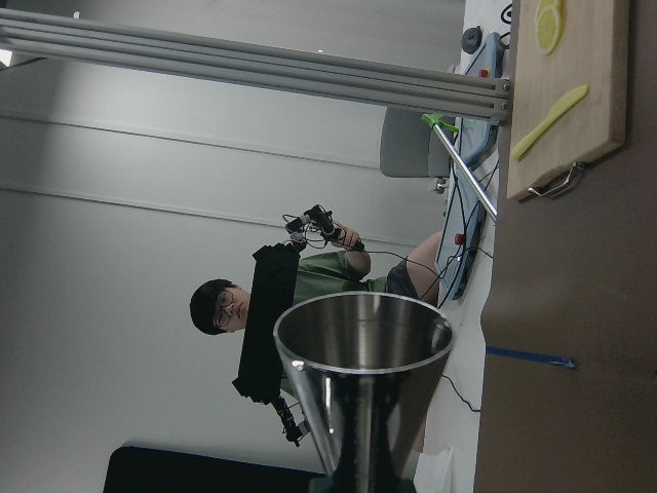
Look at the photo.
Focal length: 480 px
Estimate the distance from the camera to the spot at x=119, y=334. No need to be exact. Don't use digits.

two hundred fifty-five centimetres

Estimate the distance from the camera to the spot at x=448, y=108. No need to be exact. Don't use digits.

seventy-five centimetres

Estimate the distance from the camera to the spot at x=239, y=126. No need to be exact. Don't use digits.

two hundred seventy-four centimetres

